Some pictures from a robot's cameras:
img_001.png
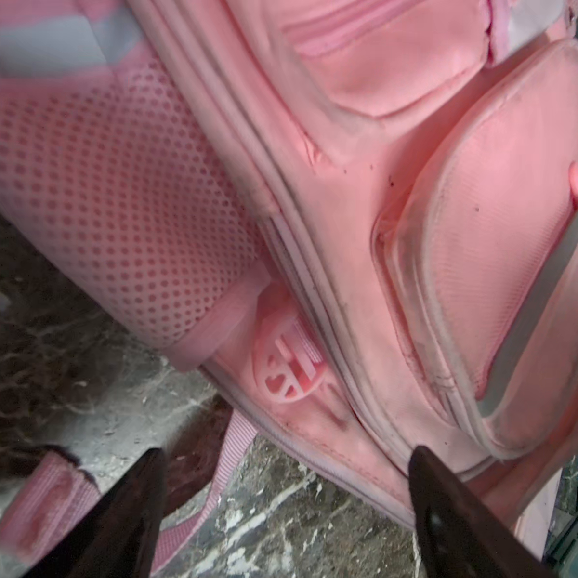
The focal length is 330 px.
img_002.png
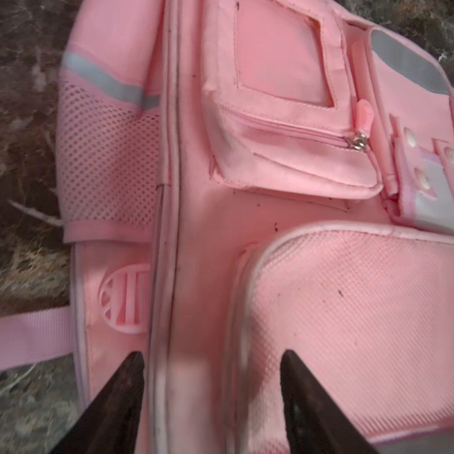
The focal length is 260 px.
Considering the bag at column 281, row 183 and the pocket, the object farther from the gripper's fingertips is the pocket.
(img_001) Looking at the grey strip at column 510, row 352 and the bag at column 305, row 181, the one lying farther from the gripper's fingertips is the grey strip.
